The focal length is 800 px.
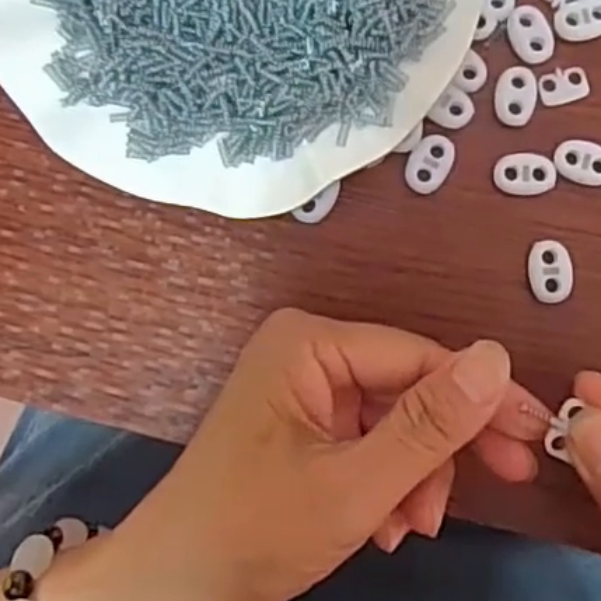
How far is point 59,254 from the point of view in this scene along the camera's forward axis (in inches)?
12.58

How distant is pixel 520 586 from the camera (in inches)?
15.95

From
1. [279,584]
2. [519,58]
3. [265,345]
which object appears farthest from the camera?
[519,58]

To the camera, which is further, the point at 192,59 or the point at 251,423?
the point at 192,59

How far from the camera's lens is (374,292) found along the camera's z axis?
30.0 centimetres

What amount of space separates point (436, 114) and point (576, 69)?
2.24 inches

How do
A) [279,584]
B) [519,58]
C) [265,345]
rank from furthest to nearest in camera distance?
[519,58] > [265,345] > [279,584]

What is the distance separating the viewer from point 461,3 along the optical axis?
278 mm

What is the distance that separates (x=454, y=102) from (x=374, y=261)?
2.64 inches

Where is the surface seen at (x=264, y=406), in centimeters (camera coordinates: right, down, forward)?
(-1.0, 2.9, 23.1)

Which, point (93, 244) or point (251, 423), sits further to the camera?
point (93, 244)

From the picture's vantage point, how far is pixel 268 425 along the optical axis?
229 mm

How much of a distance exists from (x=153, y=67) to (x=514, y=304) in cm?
16.0

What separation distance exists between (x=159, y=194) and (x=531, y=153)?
137mm

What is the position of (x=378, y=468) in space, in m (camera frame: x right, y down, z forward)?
(0.021, 0.044, 0.219)

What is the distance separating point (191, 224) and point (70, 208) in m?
0.049

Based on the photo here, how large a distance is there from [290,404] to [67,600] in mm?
80

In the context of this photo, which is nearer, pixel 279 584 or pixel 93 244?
pixel 279 584

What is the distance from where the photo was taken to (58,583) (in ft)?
0.798

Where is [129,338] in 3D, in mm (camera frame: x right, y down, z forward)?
(-64, 13, 315)

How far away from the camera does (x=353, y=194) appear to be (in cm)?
30.0

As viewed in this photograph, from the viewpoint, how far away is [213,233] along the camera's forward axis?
1.015ft

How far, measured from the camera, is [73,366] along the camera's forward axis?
315 mm
